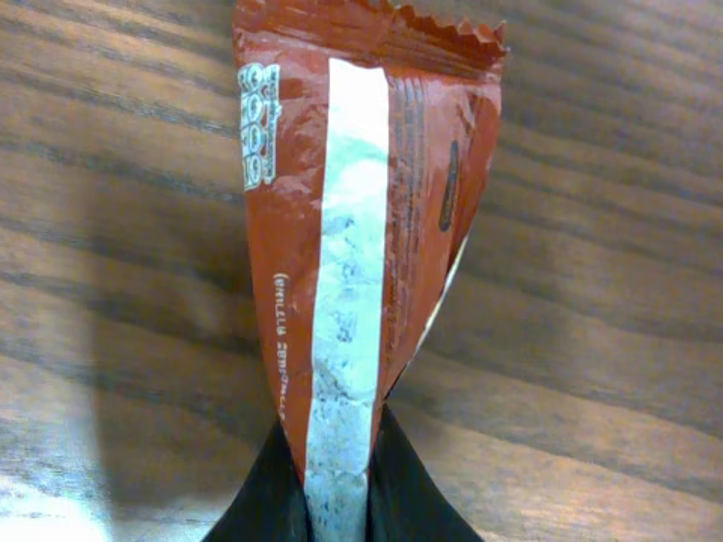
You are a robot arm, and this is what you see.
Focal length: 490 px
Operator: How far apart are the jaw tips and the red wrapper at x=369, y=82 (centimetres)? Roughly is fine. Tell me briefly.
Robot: 7 cm, roughly.
